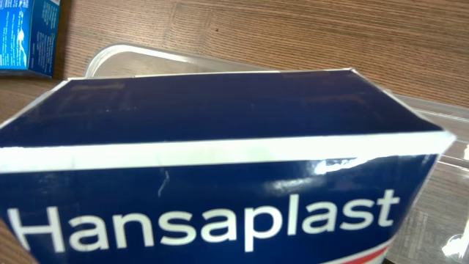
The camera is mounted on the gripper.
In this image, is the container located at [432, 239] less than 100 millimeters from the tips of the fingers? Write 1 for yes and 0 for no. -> 0
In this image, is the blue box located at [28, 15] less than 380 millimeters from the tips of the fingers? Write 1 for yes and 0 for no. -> 1
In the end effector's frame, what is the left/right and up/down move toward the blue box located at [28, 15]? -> 188 millimeters to the left and 78 millimeters up
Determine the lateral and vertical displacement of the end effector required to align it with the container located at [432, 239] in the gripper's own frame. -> 146 millimeters to the right and 72 millimeters down
